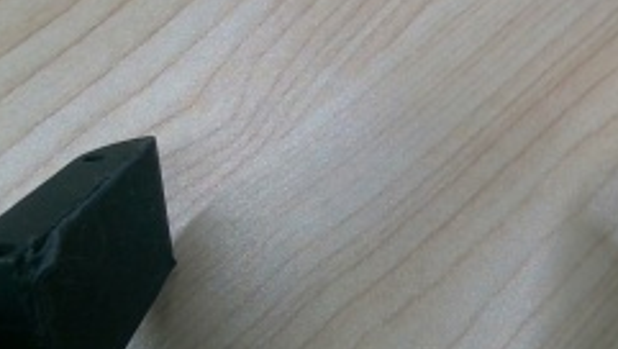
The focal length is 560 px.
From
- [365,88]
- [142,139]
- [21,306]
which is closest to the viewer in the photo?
[21,306]

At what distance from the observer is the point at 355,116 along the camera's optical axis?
0.387 feet

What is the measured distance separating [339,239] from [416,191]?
0.060ft

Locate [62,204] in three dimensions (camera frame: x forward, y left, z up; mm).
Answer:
(75, 31, -4)

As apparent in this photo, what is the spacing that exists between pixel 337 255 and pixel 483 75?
0.051 meters

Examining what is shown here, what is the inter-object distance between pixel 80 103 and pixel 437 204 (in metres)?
0.078

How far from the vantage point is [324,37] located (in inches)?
4.98

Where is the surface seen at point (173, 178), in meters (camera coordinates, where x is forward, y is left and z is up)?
(0.116, 0.027, -0.001)

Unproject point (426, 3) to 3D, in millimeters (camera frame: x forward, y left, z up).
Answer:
(128, -28, 40)

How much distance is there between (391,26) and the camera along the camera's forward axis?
4.98 inches

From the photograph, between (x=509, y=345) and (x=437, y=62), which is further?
(x=437, y=62)

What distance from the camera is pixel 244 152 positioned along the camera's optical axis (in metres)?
0.117

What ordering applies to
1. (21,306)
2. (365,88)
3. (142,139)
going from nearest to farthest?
(21,306) < (142,139) < (365,88)

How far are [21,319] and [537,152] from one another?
0.095 metres

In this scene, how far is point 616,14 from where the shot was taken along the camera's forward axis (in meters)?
0.124

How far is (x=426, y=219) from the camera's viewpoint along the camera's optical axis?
0.108 meters

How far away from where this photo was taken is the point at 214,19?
0.130 m

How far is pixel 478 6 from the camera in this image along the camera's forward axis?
0.127m

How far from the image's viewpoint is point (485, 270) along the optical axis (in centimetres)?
10.3

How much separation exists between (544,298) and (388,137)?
0.146ft

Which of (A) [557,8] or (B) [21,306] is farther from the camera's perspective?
(A) [557,8]

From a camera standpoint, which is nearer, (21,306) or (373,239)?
(21,306)

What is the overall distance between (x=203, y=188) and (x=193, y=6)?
45 millimetres
